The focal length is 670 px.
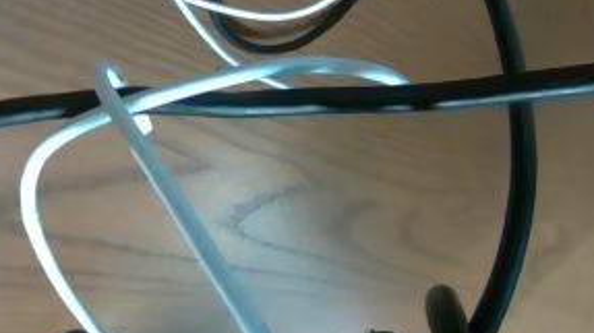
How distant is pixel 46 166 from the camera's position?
27.1 cm

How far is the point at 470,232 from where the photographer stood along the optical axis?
0.60 m

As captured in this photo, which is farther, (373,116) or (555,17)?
(555,17)

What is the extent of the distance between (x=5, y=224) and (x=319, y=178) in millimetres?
182

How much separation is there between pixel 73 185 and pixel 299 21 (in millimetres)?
123

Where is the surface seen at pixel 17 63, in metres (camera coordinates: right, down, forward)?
(-0.100, -0.037, 0.230)

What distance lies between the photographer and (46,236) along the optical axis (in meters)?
0.30

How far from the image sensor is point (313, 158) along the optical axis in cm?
38.0

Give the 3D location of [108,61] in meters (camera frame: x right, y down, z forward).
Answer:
(-0.073, -0.041, 0.252)

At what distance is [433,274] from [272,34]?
383mm

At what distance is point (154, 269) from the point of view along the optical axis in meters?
0.37

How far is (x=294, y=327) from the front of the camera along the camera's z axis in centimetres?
53.2

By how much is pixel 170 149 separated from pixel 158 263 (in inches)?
3.43

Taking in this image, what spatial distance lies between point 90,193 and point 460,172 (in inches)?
11.54

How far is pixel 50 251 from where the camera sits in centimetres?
29.4

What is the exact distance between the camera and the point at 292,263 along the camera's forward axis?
0.46 metres

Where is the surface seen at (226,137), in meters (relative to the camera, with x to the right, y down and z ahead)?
(-0.035, -0.014, 0.325)

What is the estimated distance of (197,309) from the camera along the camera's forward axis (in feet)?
1.40

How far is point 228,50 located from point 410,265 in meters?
0.34
